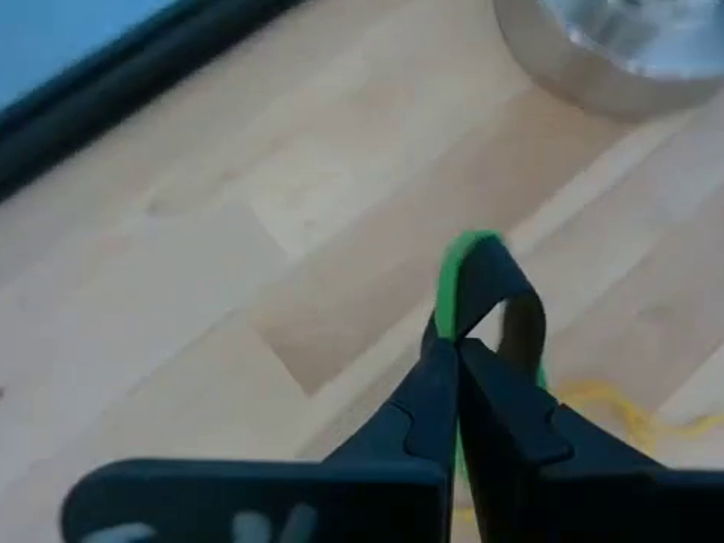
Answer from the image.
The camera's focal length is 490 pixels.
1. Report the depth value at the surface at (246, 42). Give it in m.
0.231m
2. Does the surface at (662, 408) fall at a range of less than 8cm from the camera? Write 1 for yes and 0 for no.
0
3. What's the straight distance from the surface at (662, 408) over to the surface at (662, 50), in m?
0.145m
